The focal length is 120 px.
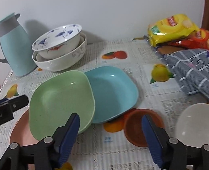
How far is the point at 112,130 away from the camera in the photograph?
231mm

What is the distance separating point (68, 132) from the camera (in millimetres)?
88

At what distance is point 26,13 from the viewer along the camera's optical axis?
1.224ft

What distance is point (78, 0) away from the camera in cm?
37.5

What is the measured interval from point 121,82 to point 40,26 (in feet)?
1.329

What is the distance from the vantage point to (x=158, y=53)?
1.232 ft

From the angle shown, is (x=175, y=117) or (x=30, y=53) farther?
(x=30, y=53)

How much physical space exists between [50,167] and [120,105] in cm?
21.9

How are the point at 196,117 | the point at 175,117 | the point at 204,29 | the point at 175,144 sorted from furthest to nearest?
the point at 204,29 → the point at 175,117 → the point at 196,117 → the point at 175,144

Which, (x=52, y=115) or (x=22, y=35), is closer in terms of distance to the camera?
(x=52, y=115)

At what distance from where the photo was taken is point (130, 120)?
0.701 ft

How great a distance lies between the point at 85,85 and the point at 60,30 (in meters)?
0.314

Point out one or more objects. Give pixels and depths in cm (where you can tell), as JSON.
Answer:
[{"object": "green plate", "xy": [60, 102], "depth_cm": 24.9}, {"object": "small brown bowl", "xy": [138, 128]}, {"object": "white bowl", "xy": [203, 128], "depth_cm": 18.2}]

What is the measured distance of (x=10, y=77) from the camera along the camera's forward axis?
423 millimetres

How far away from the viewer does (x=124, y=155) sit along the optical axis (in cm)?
19.4

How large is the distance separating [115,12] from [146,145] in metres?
0.449

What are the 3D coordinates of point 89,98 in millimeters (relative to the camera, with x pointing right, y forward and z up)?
(-26, 216, -24)

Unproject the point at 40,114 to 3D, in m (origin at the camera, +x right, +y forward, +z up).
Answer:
(-0.135, 0.233, -0.062)
